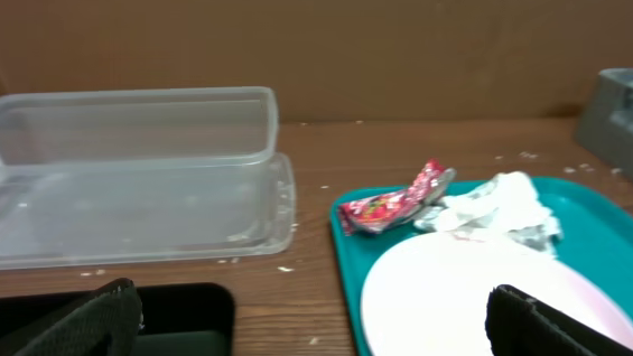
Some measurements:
### With the red snack wrapper as the goal, is the required motion of the teal tray seen at (611,249) to the left or to the right in the image?
a. left
b. right
a

### Does forward motion of 490 millimeters put the gripper's fingertips on the near side of the point level with the red snack wrapper?
a. No
b. Yes
a

